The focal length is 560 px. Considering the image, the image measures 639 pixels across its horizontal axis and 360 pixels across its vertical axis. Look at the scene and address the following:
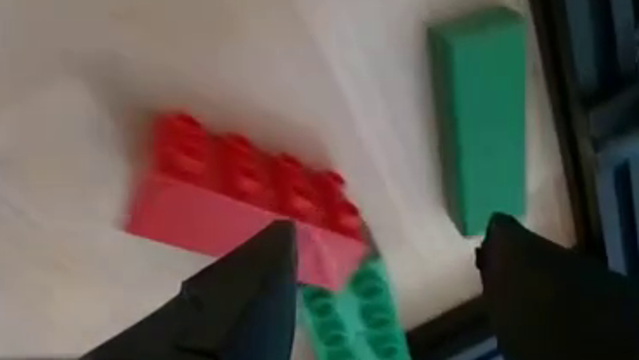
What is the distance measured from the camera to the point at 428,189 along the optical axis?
7.54 inches

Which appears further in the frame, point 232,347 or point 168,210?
point 168,210

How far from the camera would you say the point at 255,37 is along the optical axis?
148mm

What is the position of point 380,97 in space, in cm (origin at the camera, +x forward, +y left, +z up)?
(16.7, -1.8, 2.5)

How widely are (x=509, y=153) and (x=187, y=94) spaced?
9.9 centimetres

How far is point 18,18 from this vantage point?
13.2 cm

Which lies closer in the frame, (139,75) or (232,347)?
(232,347)

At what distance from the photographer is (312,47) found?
6.03 inches

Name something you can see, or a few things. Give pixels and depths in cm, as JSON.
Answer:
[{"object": "smooth green bar", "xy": [482, 116], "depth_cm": 16.3}, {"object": "red block", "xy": [238, 189], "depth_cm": 14.1}, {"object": "small green studded block", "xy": [357, 326], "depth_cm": 19.4}]

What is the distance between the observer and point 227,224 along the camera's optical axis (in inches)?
5.58

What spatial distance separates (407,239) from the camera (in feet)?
0.66

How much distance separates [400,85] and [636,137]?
6.9cm

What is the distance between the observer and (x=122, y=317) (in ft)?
0.63

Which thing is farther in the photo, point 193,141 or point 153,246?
point 153,246

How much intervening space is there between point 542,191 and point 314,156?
0.09 metres

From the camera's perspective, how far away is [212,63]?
14.9cm

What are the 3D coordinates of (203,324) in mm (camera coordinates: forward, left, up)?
(65, 13, -16)

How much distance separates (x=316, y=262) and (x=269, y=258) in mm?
72
